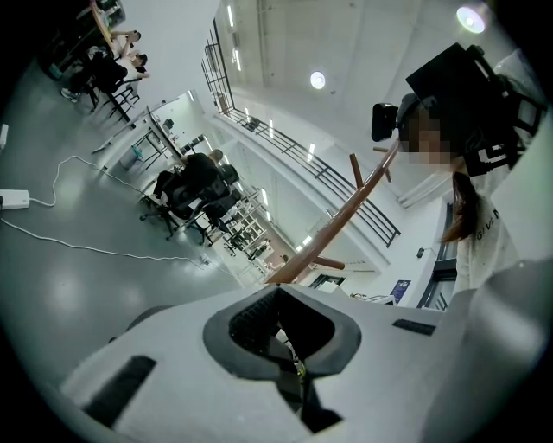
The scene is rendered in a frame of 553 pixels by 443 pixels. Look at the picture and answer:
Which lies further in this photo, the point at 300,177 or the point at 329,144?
the point at 329,144

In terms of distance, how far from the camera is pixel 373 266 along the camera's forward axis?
264.7 centimetres

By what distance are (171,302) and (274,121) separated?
7.57 m

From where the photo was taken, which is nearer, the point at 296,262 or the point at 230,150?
the point at 296,262

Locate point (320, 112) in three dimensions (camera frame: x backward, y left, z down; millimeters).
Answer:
(-4148, -1680, -4258)

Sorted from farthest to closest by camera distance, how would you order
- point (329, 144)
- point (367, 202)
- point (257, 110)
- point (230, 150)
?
point (257, 110) > point (329, 144) > point (230, 150) > point (367, 202)

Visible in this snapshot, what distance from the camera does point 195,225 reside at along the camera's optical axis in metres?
2.55

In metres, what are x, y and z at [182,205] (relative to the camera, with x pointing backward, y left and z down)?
(-1.312, 1.095, -0.177)

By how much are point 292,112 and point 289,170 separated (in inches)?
150.53

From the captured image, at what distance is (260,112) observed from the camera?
5852mm

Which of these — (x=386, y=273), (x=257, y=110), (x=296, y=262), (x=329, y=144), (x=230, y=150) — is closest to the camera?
(x=296, y=262)

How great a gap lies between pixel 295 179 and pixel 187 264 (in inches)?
118.05

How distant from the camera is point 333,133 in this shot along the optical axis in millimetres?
4331

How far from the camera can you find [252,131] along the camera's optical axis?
438.1 cm

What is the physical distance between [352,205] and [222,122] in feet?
20.89

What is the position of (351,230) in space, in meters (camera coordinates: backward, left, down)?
(-2.843, -1.743, 0.231)

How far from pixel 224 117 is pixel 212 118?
0.71 metres

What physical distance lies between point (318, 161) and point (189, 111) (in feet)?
19.09

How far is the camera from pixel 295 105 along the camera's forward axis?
458.7 cm

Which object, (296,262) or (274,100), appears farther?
(274,100)

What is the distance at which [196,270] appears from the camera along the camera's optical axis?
152.8 cm

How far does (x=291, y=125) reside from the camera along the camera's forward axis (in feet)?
17.13

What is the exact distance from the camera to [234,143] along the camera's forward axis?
3.86m
